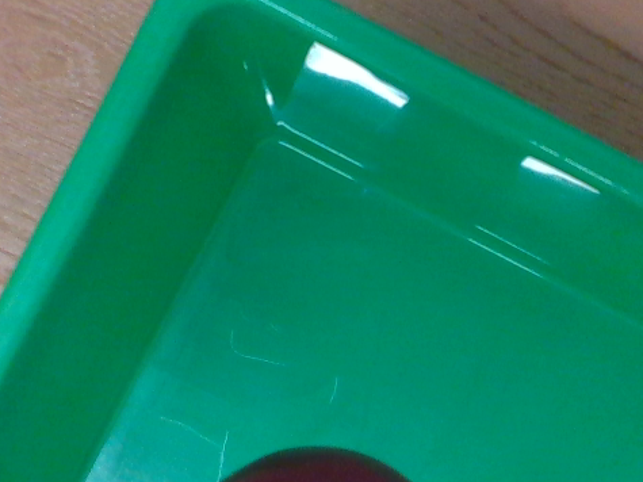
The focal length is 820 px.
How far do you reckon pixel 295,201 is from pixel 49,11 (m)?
0.131 m
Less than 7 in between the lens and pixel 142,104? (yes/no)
no
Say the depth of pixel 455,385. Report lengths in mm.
358 mm
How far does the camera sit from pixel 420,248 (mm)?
355 mm
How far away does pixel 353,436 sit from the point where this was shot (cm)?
35.8 cm
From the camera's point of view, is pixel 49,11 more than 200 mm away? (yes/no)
yes
